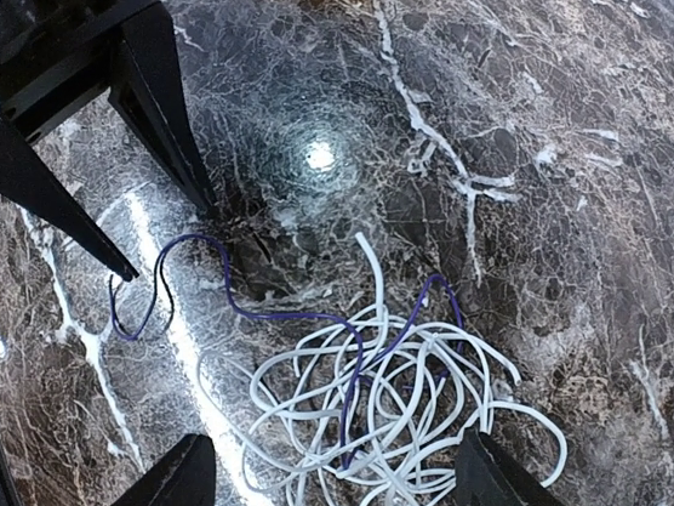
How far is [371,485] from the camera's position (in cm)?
16.7

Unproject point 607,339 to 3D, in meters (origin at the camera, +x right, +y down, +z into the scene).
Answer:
(0.129, 0.041, 0.167)

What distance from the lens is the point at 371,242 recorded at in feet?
0.639

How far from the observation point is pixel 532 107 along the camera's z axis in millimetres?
200

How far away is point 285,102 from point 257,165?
0.041 m

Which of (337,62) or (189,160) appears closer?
(189,160)

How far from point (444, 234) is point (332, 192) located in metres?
0.058

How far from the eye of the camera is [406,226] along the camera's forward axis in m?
0.194

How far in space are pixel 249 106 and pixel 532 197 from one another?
161mm

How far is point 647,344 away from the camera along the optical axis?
0.162m

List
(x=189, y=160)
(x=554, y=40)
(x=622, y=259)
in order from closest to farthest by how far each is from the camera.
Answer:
(x=189, y=160) → (x=622, y=259) → (x=554, y=40)

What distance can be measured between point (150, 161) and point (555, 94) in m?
0.238

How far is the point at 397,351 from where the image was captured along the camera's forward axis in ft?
0.587

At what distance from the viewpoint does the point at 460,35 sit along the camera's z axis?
8.58 inches

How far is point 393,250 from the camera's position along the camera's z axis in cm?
19.2

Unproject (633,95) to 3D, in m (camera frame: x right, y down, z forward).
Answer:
(0.179, -0.094, 0.194)

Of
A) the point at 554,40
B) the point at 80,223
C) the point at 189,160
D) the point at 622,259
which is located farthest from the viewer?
the point at 554,40

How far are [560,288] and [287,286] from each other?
130mm

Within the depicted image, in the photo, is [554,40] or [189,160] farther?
[554,40]

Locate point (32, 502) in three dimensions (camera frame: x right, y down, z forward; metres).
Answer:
(-0.194, 0.160, 0.182)

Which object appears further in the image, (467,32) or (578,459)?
(467,32)

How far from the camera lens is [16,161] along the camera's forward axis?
0.102 meters

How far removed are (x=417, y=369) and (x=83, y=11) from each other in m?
0.192
